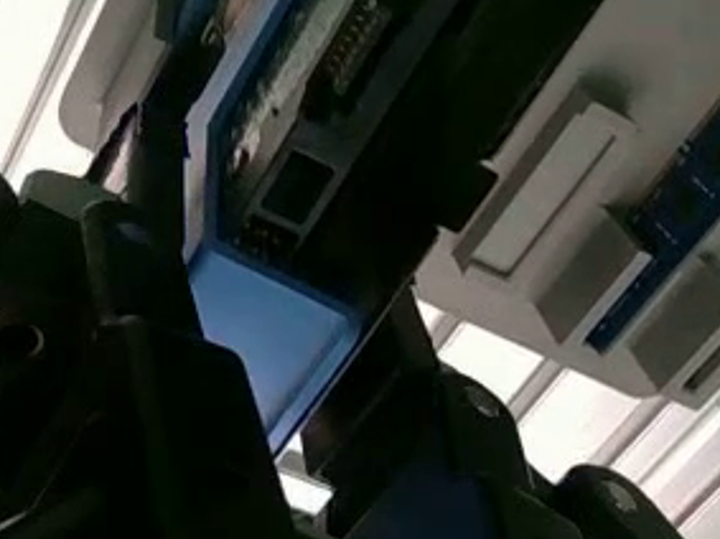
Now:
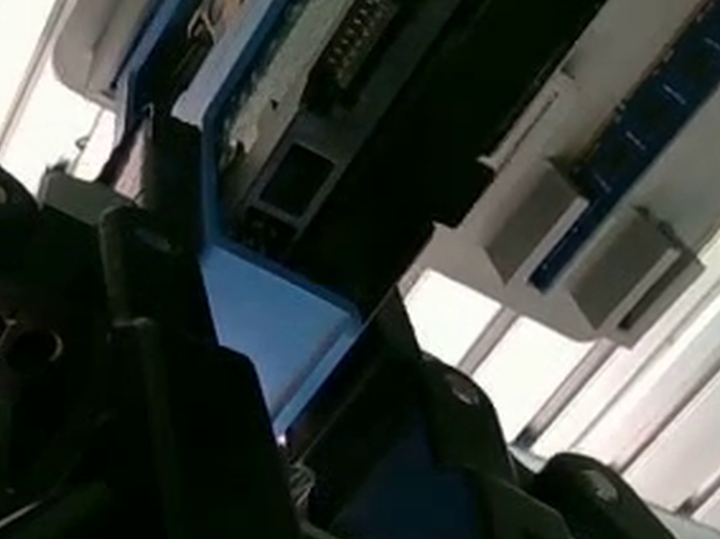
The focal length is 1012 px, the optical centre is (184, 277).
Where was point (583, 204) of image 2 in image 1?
[646, 258]
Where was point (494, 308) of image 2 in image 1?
[538, 360]
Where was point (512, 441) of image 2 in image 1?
hidden
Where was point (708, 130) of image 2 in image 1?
out of view
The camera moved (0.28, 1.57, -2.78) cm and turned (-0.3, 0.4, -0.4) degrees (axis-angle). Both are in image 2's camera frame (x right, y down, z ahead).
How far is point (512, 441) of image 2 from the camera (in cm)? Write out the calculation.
In image 1: hidden, so can't triangulate
Depth ≈ 38.1 cm
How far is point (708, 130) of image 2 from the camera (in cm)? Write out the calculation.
In image 1: out of view, so can't triangulate
Depth ≈ 30.8 cm
